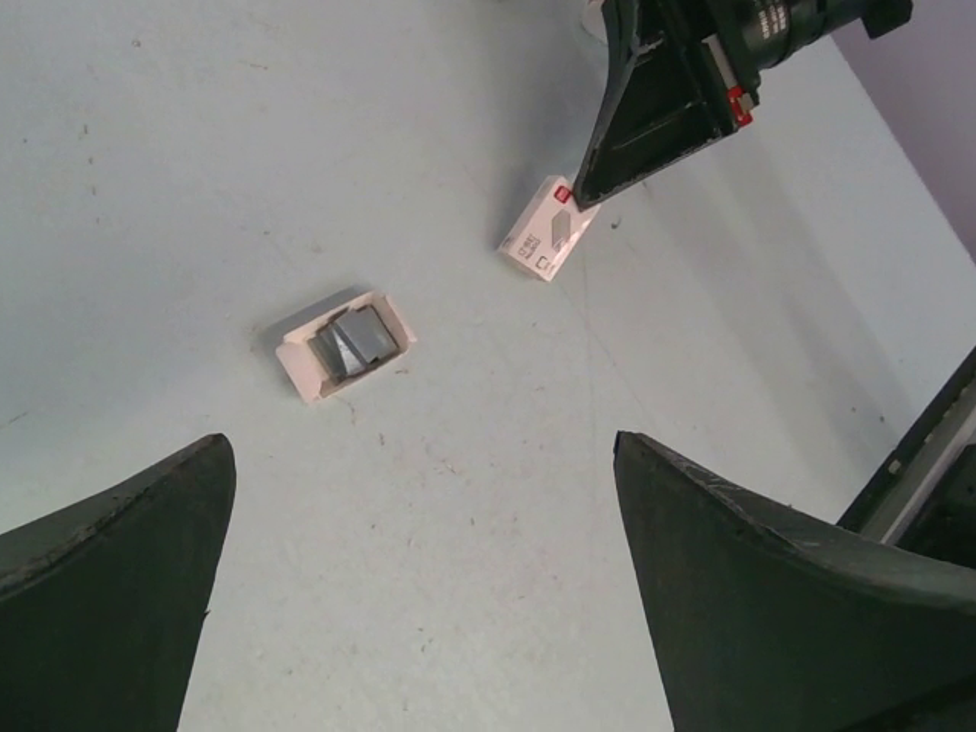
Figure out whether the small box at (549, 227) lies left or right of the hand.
Looks like right.
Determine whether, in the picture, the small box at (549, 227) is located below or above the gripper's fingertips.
In the picture, the small box at (549, 227) is above the gripper's fingertips.
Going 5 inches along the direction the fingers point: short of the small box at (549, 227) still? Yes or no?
Yes
